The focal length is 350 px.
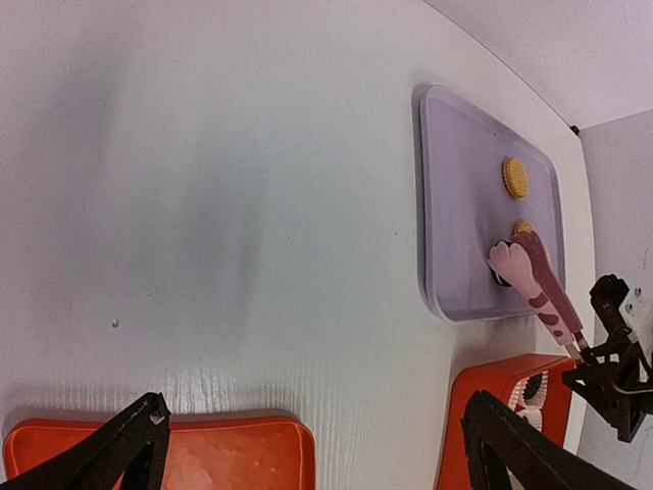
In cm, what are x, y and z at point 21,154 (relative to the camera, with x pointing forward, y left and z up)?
(13.8, 16.0, 4.6)

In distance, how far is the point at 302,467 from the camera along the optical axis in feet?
0.645

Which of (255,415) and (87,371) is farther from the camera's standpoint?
(255,415)

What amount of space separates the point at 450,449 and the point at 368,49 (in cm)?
36.6

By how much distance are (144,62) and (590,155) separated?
0.813 metres

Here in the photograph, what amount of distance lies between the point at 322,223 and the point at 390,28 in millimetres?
219

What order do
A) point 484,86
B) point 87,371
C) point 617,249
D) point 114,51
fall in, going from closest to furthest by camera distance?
point 87,371
point 114,51
point 484,86
point 617,249

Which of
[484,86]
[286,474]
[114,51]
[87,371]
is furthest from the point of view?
[484,86]

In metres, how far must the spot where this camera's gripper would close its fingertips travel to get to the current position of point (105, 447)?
0.059

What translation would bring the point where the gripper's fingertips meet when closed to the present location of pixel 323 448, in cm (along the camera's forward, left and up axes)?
(11.6, -0.5, -9.0)

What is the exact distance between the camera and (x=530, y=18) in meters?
0.347

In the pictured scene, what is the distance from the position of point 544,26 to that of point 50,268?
594 mm

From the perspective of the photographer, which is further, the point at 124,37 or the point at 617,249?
the point at 617,249

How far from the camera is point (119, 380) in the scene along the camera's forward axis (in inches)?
6.07

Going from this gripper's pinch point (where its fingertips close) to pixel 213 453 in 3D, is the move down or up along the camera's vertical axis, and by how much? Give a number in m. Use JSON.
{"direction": "down", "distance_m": 0.073}

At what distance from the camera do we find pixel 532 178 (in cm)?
39.8

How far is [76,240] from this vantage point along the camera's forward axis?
15.2cm

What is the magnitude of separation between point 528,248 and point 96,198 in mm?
332

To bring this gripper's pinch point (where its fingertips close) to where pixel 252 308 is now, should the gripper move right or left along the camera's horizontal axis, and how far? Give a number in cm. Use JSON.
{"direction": "left", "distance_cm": 3.7}

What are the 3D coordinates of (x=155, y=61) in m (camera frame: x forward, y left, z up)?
(0.181, 0.100, 0.110)

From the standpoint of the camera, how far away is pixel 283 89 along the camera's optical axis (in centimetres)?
22.4

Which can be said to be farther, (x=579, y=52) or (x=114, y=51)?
(x=579, y=52)

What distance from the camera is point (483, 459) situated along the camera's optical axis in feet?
0.256

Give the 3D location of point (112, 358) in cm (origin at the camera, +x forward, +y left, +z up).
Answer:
(15.4, 10.7, -6.3)

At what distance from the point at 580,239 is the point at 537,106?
0.245 metres

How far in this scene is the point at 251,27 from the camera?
0.713ft

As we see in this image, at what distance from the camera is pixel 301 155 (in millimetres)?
225
